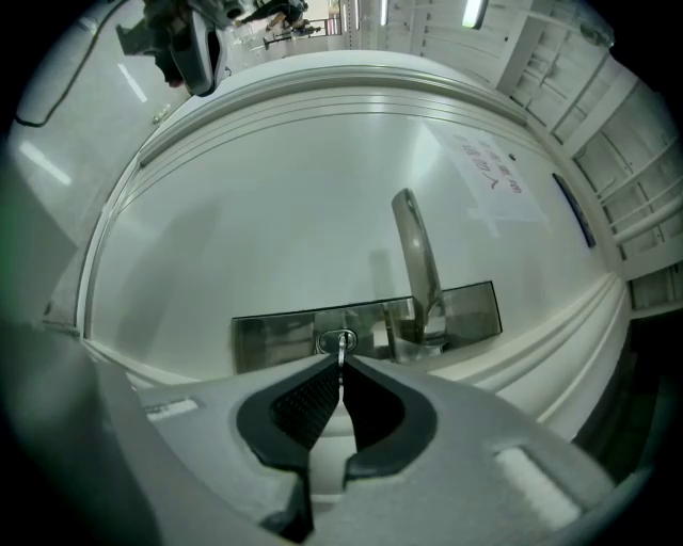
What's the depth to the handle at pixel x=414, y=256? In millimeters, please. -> Maybe 120 mm.
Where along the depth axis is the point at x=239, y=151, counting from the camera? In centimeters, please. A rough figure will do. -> It's about 27 cm away.
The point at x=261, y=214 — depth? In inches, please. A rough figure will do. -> About 8 in from the camera.
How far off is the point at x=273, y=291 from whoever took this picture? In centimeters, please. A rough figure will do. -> Estimated at 18 cm.
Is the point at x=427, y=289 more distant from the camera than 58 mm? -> Yes
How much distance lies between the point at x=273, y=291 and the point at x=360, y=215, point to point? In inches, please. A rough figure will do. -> approx 6 in
